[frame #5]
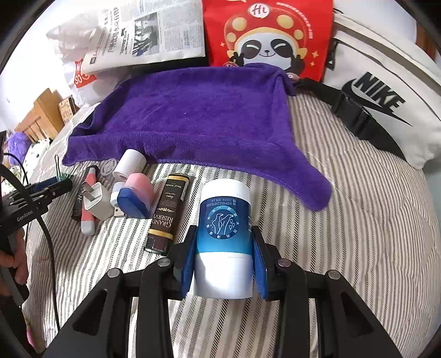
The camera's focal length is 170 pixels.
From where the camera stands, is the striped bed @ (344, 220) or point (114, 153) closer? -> The striped bed @ (344, 220).
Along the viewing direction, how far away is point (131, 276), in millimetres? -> 66 mm.
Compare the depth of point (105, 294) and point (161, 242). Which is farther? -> Point (161, 242).
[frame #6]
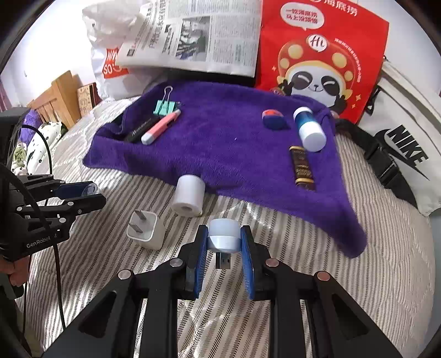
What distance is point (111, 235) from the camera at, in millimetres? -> 148 mm.
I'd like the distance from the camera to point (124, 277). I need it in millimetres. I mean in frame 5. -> 64 mm.
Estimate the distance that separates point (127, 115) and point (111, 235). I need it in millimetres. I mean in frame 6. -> 197 mm.
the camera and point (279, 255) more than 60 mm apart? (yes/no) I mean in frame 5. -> Yes.
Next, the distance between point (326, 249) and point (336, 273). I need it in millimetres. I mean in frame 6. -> 29 mm.
